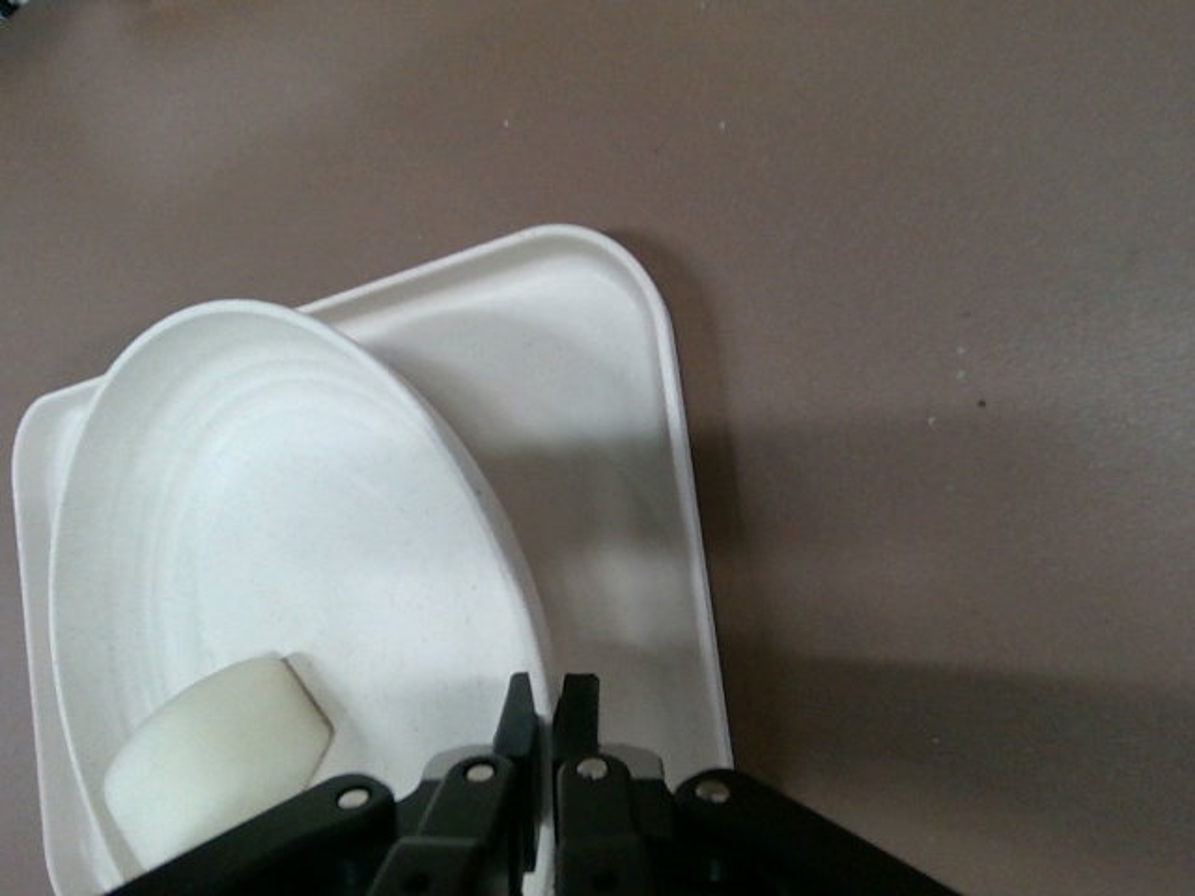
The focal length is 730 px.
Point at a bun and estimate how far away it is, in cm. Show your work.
Location: (211, 756)
Edges: (110, 809), (315, 702)
Apparent span = sqrt((315 - 110)**2 + (809 - 702)**2) = 231 px
Physical span ~ 6.8 cm
Distance from the camera = focal length * physical span / apparent span = 730 * 6.8 / 231 = 21.5 cm
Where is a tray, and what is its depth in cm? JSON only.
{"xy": [617, 486], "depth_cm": 18.6}
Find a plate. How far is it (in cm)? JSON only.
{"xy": [282, 542], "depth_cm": 20.9}
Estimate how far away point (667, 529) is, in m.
0.180
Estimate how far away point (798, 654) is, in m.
0.169
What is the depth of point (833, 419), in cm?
16.4
